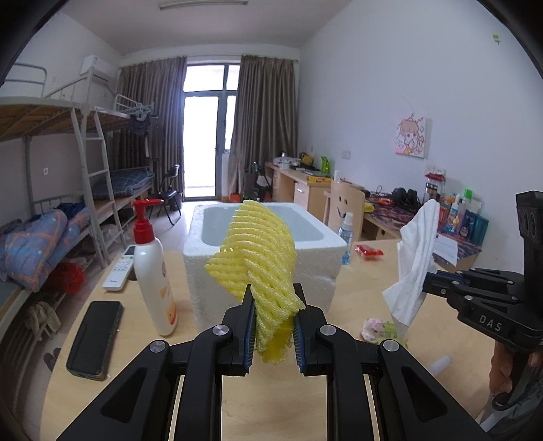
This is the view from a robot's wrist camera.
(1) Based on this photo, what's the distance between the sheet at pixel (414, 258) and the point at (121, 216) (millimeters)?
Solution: 3077 mm
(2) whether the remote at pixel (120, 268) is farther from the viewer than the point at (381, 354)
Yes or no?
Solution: yes
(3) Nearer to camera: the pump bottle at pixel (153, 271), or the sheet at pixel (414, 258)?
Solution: the sheet
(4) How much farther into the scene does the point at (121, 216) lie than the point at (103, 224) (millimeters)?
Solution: 542 mm
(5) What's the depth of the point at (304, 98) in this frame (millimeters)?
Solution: 2853 mm
